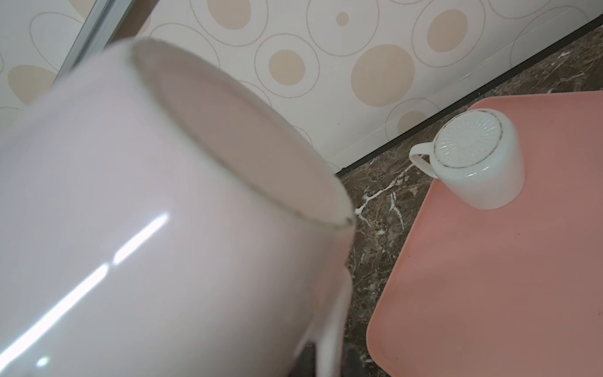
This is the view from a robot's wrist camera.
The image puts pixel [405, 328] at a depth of 35.7 cm.
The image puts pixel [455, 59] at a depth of 45.2 cm.
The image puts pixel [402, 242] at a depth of 42.0 cm.
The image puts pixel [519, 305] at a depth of 28.4 cm.
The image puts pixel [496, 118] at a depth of 30.3 cm.
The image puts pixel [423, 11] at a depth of 40.7 cm.
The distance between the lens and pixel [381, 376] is 35.4 cm.
